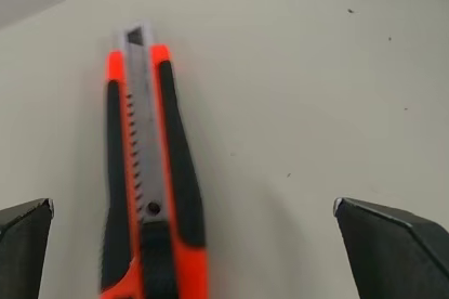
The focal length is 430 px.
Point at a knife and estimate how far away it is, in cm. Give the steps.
Location: (150, 245)
Opposite edges: (108, 206), (202, 208)
Size in pixels = sqrt((202 - 108)**2 + (208 - 206)**2) = 94 px
Real size ~ 3.3 cm
Distance = focal length * real size / size in pixels = 430 * 3.3 / 94 = 15.1 cm
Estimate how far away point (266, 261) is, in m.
0.147
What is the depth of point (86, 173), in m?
0.167
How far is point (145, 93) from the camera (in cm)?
17.2
